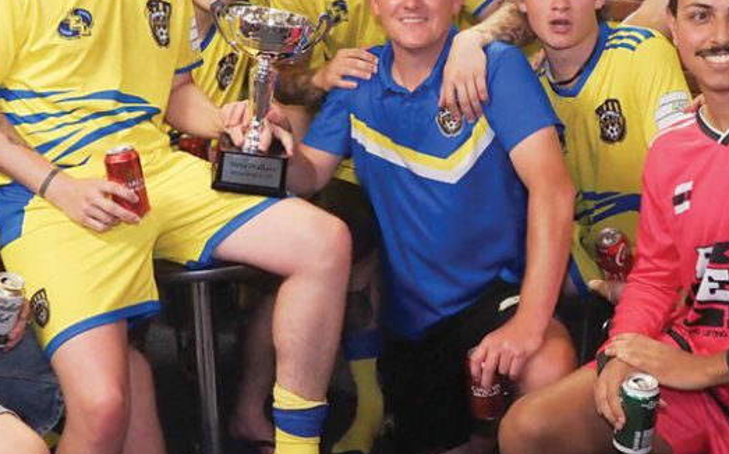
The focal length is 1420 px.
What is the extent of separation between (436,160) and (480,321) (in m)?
0.39

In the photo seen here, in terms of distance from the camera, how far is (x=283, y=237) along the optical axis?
3.11m

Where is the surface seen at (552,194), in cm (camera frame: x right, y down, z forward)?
(42, -7, 322)

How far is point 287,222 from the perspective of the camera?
3119 mm

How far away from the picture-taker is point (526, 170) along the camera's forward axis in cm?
325

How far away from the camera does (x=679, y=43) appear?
9.69 ft

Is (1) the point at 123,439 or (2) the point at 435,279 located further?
(2) the point at 435,279

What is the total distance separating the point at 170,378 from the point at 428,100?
1.61 m

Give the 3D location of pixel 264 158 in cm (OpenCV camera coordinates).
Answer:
(-22, -15, 316)

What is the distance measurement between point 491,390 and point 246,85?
116 cm

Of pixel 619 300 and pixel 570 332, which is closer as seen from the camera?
pixel 619 300

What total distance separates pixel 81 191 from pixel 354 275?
106cm

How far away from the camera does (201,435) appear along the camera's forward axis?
12.0 feet

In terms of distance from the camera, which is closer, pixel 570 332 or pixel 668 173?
pixel 668 173

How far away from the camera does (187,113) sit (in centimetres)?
341

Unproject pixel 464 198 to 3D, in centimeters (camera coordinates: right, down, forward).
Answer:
(24, -7, 336)

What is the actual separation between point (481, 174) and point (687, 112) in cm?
56

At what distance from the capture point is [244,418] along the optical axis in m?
3.94

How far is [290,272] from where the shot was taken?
123 inches

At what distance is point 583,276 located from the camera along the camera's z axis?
11.6ft

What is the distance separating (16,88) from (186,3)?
46 centimetres
